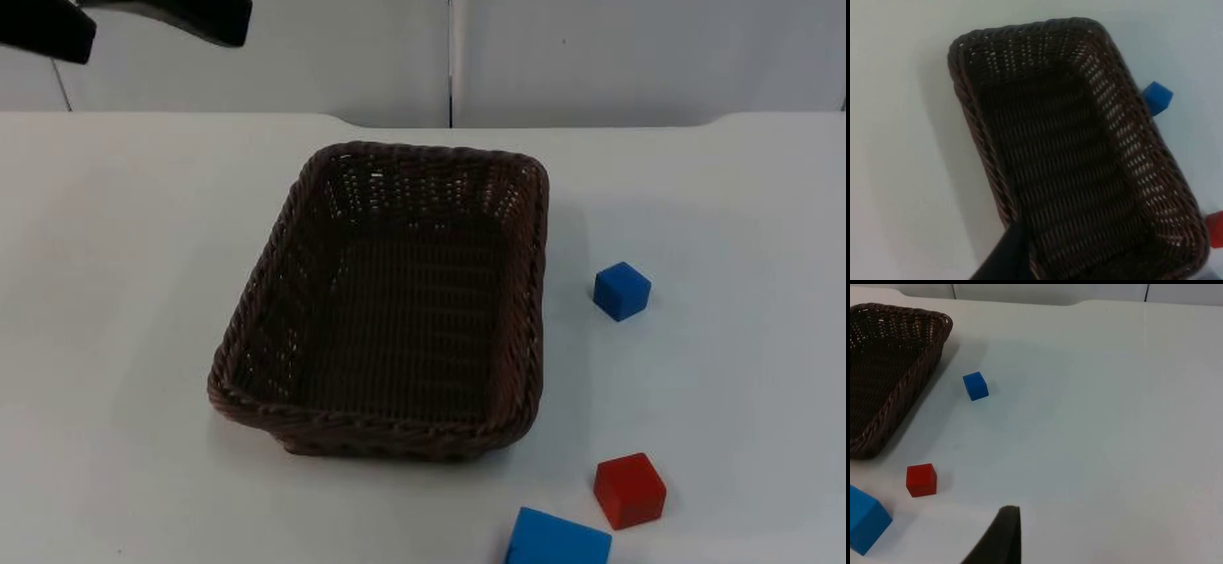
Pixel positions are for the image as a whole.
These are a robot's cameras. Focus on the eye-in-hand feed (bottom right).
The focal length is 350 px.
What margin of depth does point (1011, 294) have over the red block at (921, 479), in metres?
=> 0.329
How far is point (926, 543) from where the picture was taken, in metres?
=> 0.403
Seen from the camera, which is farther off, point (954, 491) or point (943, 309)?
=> point (943, 309)
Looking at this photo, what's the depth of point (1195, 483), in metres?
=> 0.442
